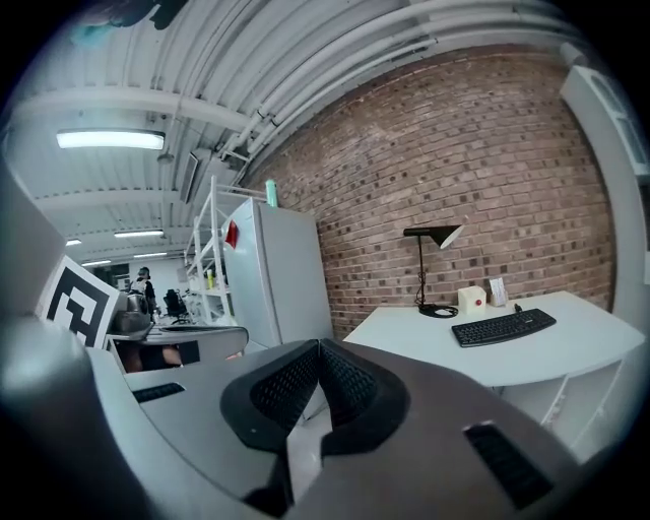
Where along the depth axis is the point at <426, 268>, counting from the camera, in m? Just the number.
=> 0.777
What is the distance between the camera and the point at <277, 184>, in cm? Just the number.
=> 145.7
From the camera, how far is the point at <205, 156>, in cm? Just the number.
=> 131.4
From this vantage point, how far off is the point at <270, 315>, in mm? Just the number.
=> 726
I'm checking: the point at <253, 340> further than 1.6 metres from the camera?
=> No
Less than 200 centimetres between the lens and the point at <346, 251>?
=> Yes
